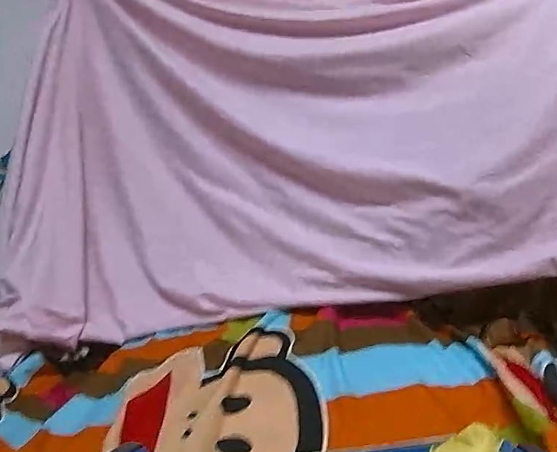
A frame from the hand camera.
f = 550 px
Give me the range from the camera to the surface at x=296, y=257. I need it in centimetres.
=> ~88.3cm
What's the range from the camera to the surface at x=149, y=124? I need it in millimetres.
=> ~1096mm
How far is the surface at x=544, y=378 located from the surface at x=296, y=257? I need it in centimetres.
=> ~42.7cm
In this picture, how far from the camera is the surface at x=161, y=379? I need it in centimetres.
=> ~74.0cm
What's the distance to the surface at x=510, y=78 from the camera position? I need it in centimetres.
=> ~76.1cm
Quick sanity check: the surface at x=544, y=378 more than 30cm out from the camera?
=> yes
